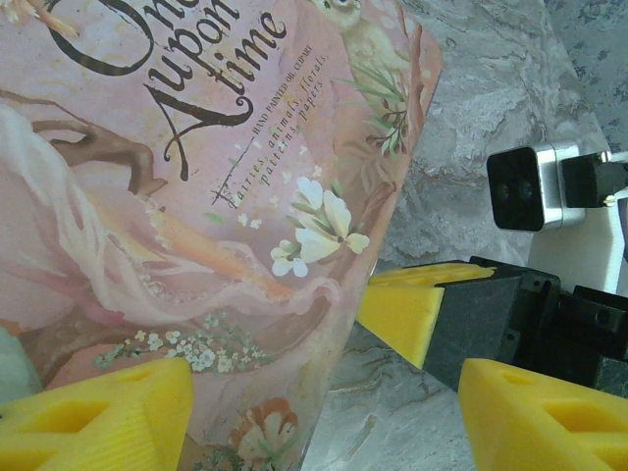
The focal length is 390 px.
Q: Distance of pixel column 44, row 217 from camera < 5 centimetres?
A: Nope
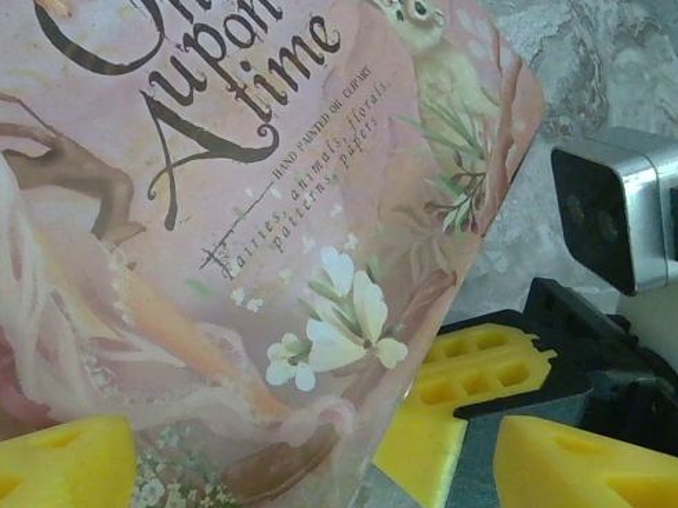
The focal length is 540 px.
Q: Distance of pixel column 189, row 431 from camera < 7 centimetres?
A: Nope
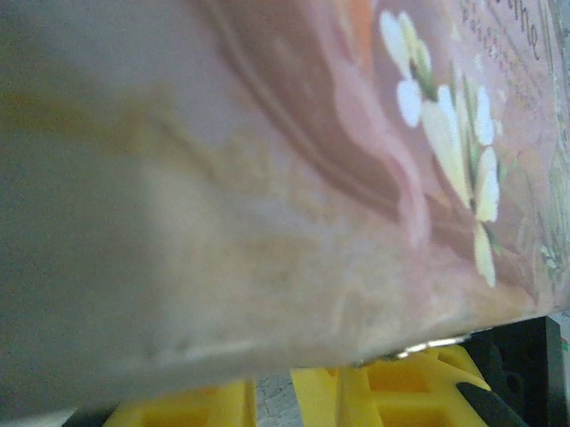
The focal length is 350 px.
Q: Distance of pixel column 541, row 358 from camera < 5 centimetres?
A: Nope
